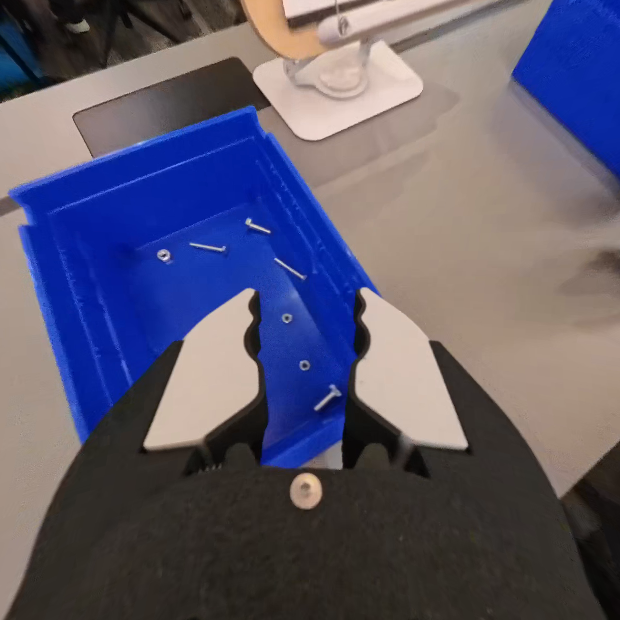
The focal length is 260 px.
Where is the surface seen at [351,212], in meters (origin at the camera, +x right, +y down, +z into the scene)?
(0.053, -0.124, 0.333)

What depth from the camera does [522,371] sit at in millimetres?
283

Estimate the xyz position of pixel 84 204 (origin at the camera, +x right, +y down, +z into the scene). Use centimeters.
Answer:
(-20.4, -9.5, 23.5)

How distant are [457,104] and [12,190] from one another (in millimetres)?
544

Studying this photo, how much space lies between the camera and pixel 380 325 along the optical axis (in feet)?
0.32

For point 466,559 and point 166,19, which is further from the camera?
point 166,19

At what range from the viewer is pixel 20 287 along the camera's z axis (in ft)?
0.94

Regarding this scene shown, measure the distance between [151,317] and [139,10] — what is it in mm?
1904

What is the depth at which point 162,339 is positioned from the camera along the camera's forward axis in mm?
274

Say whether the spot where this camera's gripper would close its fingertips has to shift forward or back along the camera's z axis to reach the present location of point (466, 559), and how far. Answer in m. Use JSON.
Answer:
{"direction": "back", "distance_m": 0.102}

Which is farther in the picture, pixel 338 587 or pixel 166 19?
pixel 166 19

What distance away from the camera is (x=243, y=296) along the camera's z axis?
11.7 cm

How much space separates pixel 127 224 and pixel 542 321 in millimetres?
472

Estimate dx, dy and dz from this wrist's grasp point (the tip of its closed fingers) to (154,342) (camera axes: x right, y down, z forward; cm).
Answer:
(-16.2, 4.4, 12.9)

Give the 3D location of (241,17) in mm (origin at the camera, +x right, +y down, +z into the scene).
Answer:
(-398, -1694, 1507)

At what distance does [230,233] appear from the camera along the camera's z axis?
1.031ft

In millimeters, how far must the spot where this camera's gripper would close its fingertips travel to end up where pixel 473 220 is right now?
307

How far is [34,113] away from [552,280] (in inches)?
28.10

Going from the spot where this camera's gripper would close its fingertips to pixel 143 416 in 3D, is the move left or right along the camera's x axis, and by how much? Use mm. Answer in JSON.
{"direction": "left", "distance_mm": 41}

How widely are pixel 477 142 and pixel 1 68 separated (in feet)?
6.55

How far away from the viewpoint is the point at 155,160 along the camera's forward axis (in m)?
0.24

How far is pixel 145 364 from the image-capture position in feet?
0.81

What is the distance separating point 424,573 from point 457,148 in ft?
1.54

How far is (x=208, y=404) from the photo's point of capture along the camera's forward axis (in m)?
0.07

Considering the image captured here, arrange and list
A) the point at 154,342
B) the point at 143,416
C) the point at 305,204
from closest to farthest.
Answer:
the point at 143,416, the point at 305,204, the point at 154,342

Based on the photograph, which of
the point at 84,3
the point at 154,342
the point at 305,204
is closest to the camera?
the point at 305,204

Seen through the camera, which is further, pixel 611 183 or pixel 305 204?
pixel 611 183
